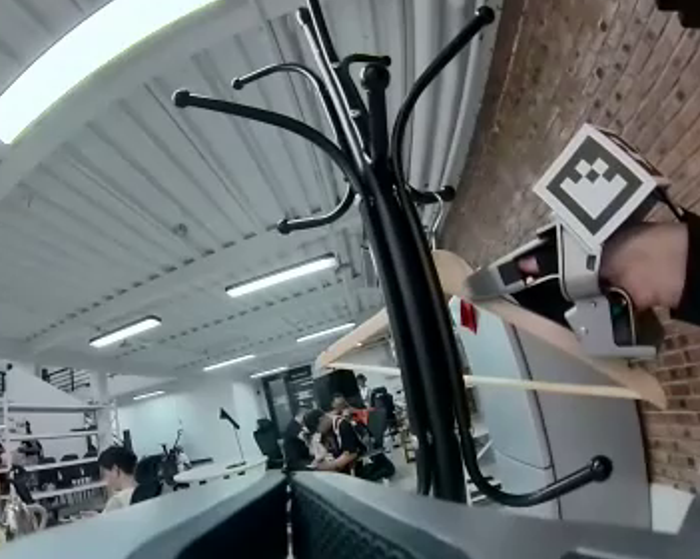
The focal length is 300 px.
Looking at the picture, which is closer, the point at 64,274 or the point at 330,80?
the point at 330,80

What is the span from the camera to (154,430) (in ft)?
11.06

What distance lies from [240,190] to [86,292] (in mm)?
2173

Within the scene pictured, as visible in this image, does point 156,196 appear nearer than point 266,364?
Yes

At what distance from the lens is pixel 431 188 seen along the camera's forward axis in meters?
2.48

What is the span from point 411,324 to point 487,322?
115.9 cm

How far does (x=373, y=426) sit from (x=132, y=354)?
3409 mm

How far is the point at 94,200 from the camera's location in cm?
175.5

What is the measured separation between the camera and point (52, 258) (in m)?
1.94

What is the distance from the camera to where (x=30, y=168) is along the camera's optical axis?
3.624 ft

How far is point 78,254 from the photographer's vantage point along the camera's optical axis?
6.850ft

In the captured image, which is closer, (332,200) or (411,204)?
(411,204)

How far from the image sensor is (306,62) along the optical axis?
1634 millimetres

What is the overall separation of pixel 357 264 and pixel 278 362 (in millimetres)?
1815

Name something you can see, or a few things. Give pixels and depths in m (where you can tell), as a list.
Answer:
- rack [399, 302]: 0.285 m
- hanger [549, 340]

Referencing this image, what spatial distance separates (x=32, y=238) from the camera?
5.463 ft

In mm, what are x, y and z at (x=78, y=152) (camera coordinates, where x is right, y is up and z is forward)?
(-1632, 888, 1394)

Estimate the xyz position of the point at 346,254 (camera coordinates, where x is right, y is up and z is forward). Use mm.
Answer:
(-46, 314, 3810)
